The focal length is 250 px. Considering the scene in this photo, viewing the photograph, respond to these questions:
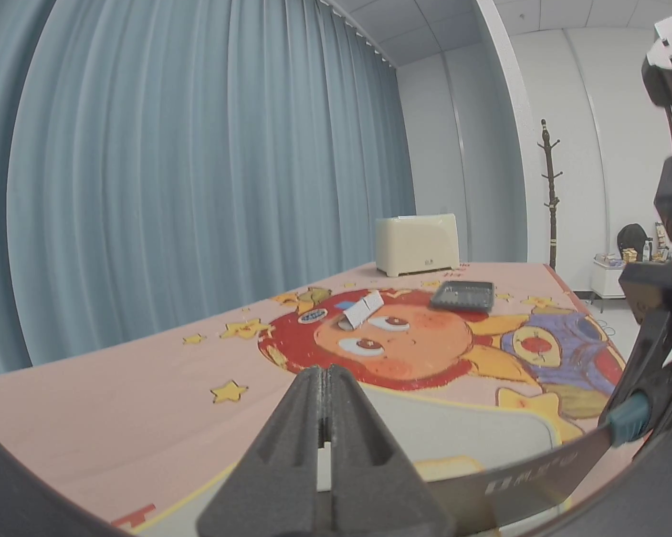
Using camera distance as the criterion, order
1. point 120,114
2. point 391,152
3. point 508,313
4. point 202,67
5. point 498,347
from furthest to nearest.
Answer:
1. point 391,152
2. point 202,67
3. point 120,114
4. point 508,313
5. point 498,347

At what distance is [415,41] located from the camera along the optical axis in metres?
2.05

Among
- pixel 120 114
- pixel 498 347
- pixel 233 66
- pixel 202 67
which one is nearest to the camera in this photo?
pixel 498 347

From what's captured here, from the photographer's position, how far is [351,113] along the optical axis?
1727 millimetres

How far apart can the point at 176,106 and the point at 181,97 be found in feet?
0.16

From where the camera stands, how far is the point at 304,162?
131.3 centimetres

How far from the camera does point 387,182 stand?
89.22 inches

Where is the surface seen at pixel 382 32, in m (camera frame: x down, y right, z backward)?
(-2.466, 0.545, -1.922)

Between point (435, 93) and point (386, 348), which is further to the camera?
point (435, 93)

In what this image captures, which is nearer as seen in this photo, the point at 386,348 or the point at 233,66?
the point at 386,348

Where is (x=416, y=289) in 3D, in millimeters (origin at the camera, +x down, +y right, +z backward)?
(47, 178, -540)

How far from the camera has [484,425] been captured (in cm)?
15.4

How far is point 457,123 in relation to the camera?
239.8 cm

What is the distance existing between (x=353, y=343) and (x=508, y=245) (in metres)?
2.79

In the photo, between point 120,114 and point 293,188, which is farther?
point 293,188

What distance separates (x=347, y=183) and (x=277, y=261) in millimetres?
820

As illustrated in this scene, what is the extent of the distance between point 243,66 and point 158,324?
122.1 centimetres

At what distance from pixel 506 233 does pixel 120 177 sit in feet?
10.22

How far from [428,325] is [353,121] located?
1.86m

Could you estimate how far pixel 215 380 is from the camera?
9.37 inches

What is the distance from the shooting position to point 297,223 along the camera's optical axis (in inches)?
50.71

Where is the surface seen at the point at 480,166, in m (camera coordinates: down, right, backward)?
(-1.081, 1.611, -2.383)

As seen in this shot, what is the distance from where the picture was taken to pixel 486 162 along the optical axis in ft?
7.67
